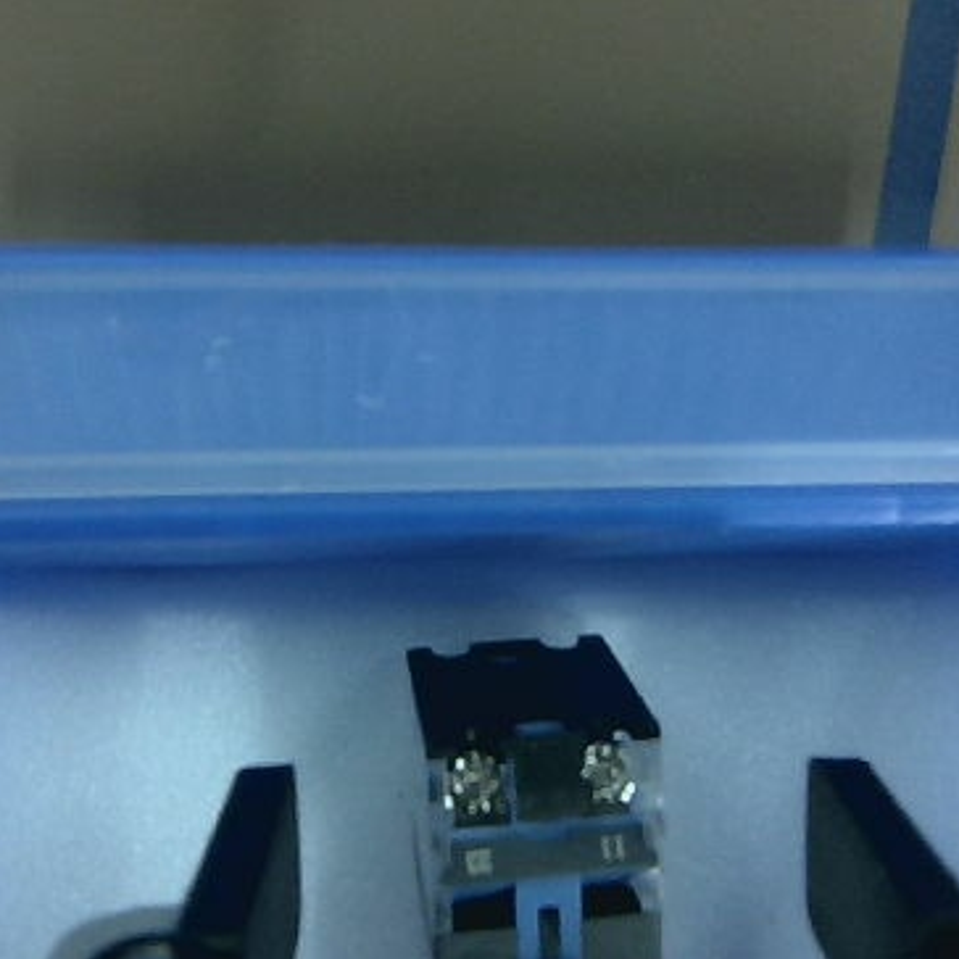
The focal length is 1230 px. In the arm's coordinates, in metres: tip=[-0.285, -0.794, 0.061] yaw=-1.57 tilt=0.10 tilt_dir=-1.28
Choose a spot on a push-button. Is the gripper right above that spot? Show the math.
Push-button: pixel (533, 799)
Spot straight below the gripper: (548, 817)
Offset right in the picture ≈ -0.002 m
Offset up in the picture ≈ 0.005 m
Picture right, in the arm's axes = (cos(yaw), sin(yaw)) = (cos(-1.57), sin(-1.57)) = (0.001, -1.000)
Picture up, in the arm's axes = (-sin(yaw), cos(yaw)) = (1.000, 0.001)
Move = offset right * picture right + offset up * picture up = -0.002 * (0.001, -1.000) + 0.005 * (1.000, 0.001) = (0.005, 0.002) m
New position = tip + move = (-0.285, -0.794) + (0.005, 0.002) = (-0.280, -0.792) m
Length of the move = sqrt(0.005^2 + 0.002^2) = 0.005 m
Lined up (within 0.02 m)? 0.005 < 0.02, so yes
